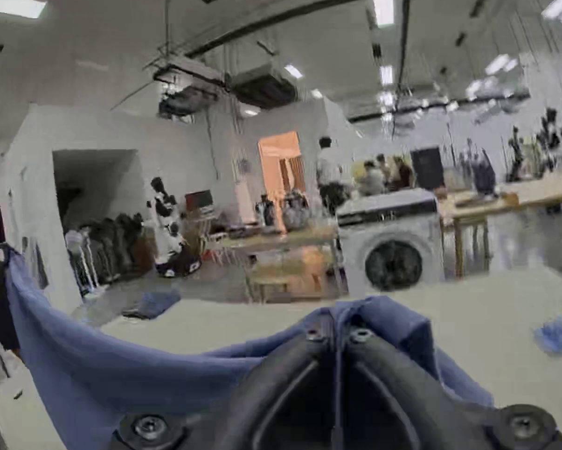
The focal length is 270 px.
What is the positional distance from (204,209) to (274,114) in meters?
3.000

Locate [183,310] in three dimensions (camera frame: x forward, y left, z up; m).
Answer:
(1.251, 0.499, -0.423)

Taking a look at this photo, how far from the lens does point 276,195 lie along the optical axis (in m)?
6.979

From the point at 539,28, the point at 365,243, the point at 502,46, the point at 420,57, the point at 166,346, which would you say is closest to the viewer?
the point at 166,346

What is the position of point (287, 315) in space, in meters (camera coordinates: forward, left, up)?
(1.036, -0.015, -0.364)

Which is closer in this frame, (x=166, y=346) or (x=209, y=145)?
(x=166, y=346)

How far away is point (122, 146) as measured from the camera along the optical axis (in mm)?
4558

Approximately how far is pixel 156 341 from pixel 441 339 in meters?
1.014

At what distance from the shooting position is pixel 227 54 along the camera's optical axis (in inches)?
227.66

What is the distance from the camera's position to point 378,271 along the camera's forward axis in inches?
59.63

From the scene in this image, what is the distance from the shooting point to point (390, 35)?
6175mm

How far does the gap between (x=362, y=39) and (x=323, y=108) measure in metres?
3.041

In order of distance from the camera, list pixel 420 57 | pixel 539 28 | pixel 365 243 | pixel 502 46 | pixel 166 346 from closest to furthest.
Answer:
1. pixel 166 346
2. pixel 365 243
3. pixel 539 28
4. pixel 502 46
5. pixel 420 57

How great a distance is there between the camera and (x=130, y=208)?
5.211m

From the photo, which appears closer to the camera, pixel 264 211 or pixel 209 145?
pixel 264 211

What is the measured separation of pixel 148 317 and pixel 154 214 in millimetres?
3133

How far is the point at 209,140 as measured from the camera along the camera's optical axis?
6.556 metres

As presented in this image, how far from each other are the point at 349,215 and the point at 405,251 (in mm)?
398

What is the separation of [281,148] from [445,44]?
673.5cm

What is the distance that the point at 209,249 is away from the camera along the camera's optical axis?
499.4cm

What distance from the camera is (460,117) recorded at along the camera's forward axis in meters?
6.458

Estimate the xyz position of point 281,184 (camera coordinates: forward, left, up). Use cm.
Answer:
(689.0, 1.3, 105.8)

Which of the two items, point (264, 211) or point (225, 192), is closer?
point (264, 211)
